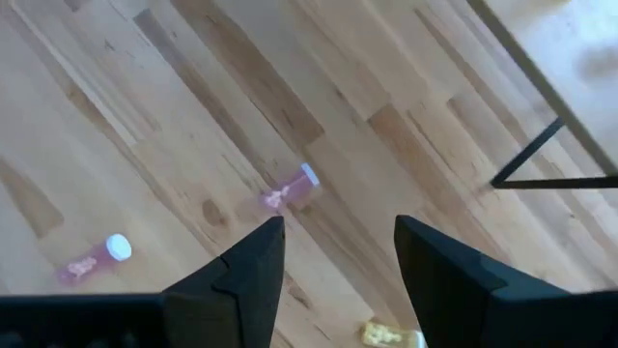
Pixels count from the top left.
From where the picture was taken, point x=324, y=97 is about 36 cm away.
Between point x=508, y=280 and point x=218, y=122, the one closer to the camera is point x=508, y=280.
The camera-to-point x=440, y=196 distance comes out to 37 cm.
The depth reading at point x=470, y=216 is 37 cm.
